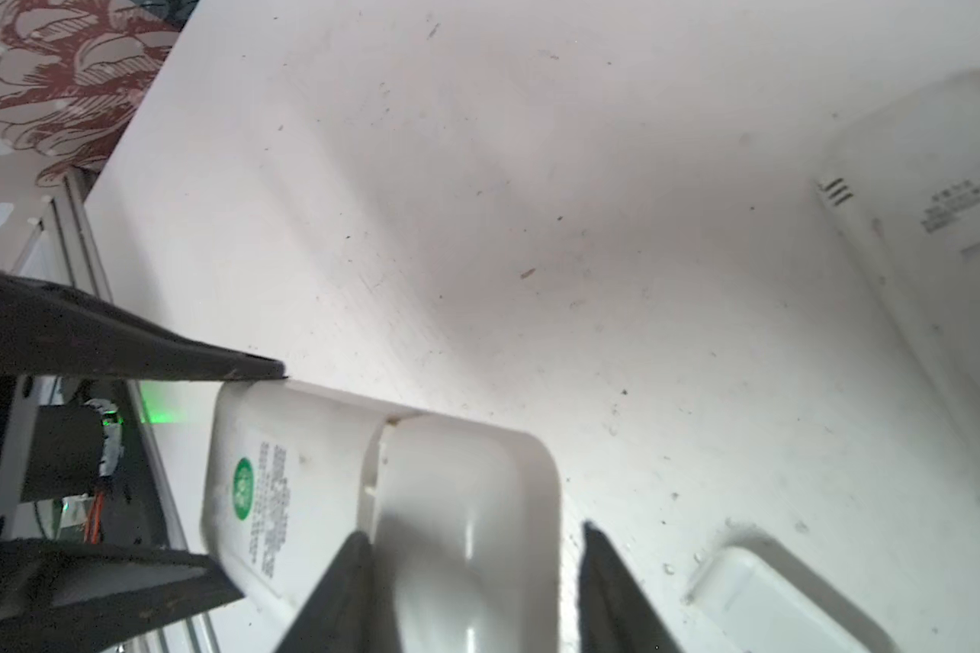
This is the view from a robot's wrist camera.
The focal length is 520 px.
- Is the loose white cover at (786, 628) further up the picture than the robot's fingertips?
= no
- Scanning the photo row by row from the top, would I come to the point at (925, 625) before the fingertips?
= no
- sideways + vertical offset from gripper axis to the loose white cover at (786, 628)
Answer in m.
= right: 0.104; down: 0.091
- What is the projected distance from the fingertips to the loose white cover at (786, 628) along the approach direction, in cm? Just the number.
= 3.8
